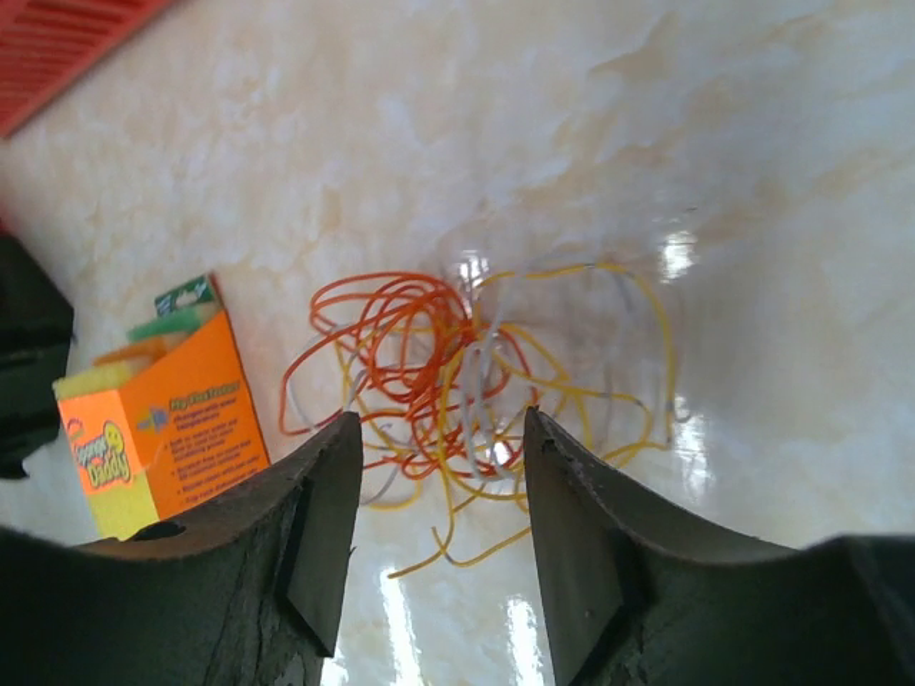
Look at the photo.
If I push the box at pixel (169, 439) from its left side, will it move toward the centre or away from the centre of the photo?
Toward the centre.
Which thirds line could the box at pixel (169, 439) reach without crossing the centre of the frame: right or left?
Left.
